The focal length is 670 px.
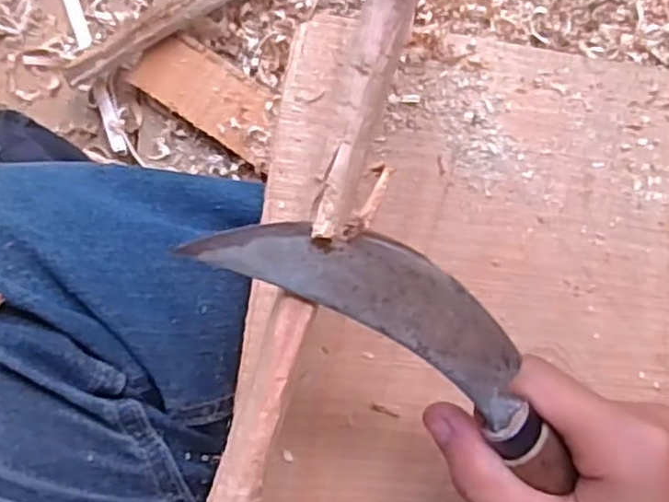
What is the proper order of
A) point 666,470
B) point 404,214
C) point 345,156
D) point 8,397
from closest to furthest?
1. point 345,156
2. point 666,470
3. point 8,397
4. point 404,214

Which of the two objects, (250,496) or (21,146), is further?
(21,146)

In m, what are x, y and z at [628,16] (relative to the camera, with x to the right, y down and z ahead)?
(0.207, -0.165, 0.435)

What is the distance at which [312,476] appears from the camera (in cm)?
28.1

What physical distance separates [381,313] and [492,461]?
0.07 metres

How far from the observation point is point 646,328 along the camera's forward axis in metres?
0.30

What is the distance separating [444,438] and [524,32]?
31.9 cm

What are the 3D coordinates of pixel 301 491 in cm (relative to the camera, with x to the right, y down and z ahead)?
(-1.2, 9.4, 27.9)

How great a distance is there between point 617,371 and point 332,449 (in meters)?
0.13

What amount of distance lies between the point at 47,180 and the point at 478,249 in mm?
185

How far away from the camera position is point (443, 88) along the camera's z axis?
11.68 inches

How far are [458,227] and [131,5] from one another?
284 mm

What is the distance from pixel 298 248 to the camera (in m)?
0.17

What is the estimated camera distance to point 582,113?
0.30 meters

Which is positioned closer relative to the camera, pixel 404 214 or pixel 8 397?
pixel 8 397

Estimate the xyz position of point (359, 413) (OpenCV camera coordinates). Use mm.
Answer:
(12, 66, 284)

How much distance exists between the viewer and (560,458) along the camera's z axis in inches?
8.39

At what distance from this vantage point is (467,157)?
0.973 ft

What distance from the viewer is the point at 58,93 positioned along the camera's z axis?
45.4cm

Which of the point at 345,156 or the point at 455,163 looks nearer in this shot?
the point at 345,156

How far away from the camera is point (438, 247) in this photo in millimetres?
292

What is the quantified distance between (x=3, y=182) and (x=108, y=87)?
191mm

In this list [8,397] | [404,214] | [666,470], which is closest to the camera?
[666,470]
